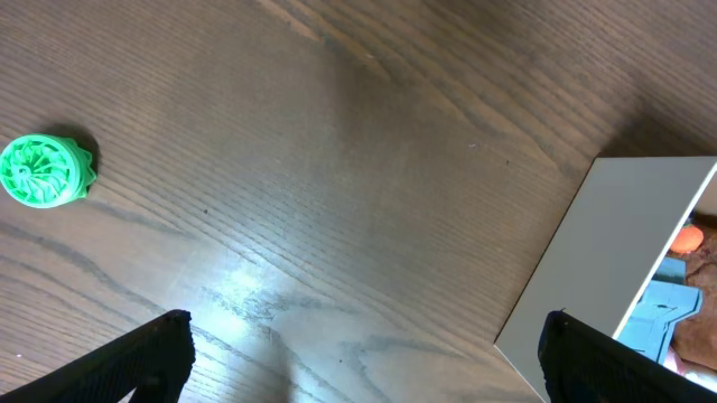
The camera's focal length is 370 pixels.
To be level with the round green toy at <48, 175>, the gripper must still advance 16.2 cm.
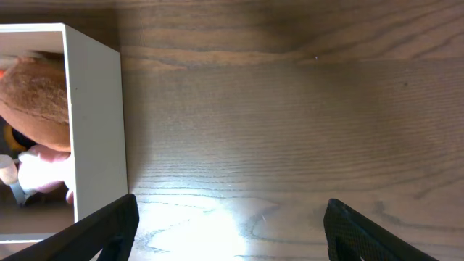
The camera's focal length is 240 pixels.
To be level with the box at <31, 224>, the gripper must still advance 9.9 cm.
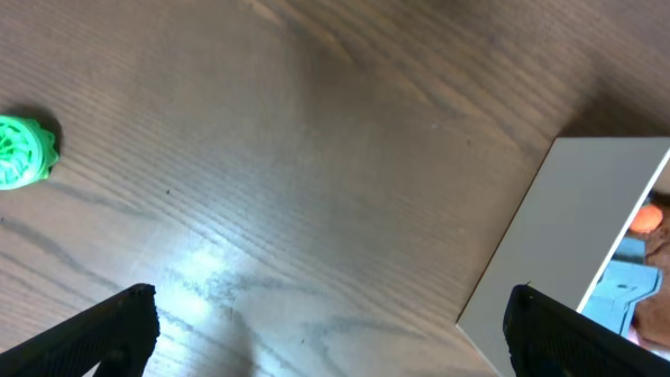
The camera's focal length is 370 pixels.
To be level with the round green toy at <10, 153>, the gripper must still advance 16.2 cm.
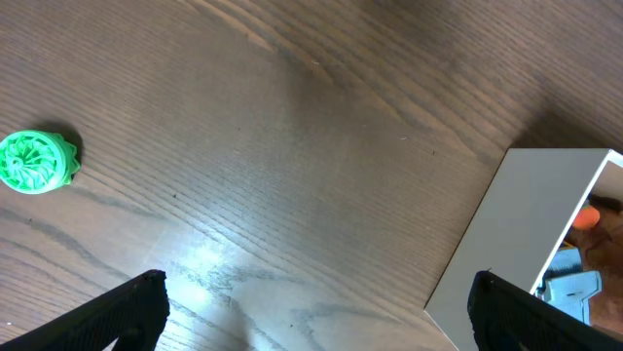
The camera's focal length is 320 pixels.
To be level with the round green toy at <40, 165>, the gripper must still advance 16.0 cm.
